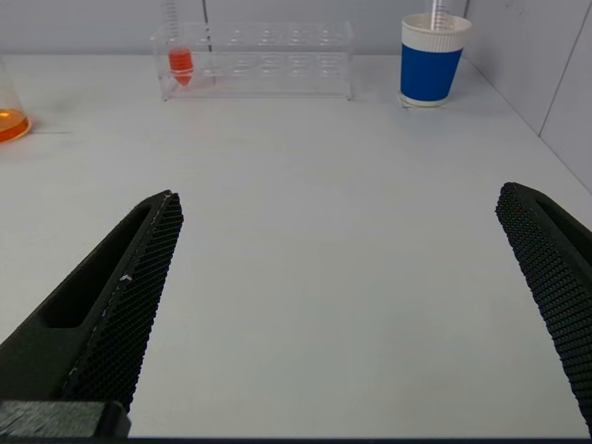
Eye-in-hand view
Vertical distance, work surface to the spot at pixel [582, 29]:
10.9 cm
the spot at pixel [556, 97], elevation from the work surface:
4.5 cm
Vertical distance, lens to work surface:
21.2 cm
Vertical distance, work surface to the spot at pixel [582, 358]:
13.7 cm
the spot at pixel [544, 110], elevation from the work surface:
2.5 cm
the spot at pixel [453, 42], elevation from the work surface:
7.8 cm
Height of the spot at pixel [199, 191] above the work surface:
0.0 cm
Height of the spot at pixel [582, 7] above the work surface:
12.5 cm
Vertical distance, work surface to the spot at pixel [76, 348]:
15.0 cm
